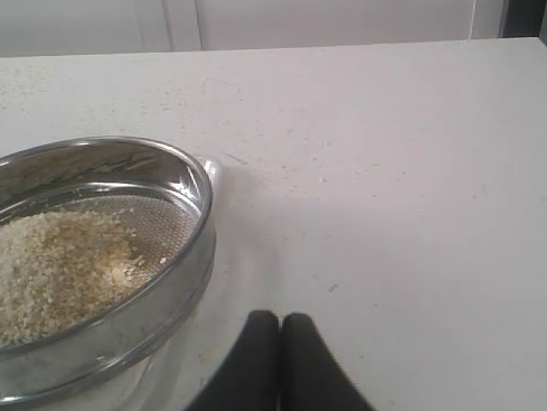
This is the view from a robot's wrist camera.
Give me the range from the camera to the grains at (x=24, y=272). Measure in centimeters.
I'd say 36.9 centimeters.
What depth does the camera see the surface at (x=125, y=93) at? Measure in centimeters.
Close to 63.5 centimeters.
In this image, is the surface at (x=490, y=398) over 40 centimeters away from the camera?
nope
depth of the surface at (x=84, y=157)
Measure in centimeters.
Roughly 41.7 centimeters from the viewpoint.
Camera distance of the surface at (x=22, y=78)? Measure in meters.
0.691 meters, roughly.
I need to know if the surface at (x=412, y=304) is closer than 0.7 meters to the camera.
yep
